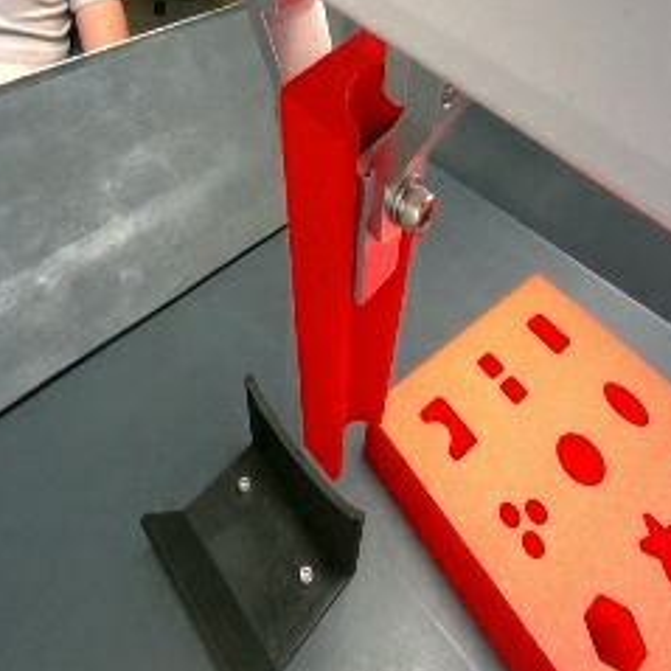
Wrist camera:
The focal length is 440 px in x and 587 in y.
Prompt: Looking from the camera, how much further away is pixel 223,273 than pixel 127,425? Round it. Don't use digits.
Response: eleven centimetres

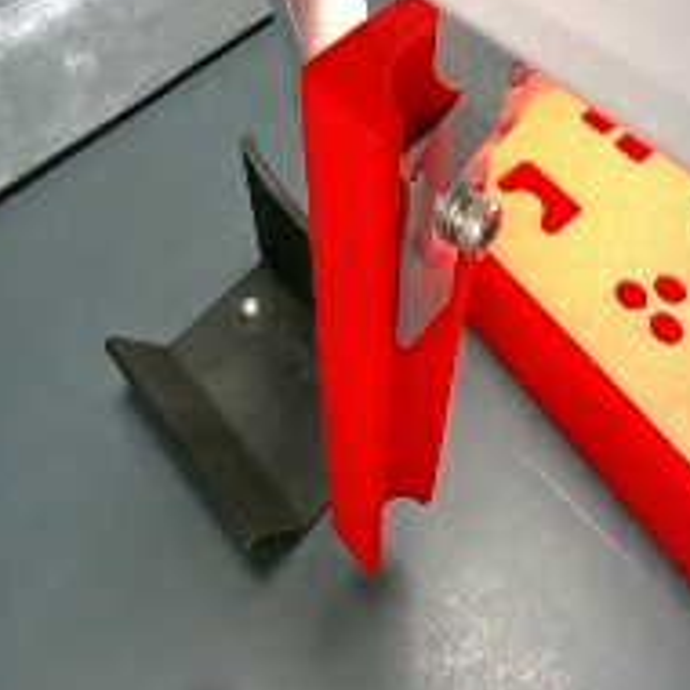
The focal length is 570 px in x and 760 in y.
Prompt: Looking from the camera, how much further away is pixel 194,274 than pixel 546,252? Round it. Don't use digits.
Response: seven centimetres

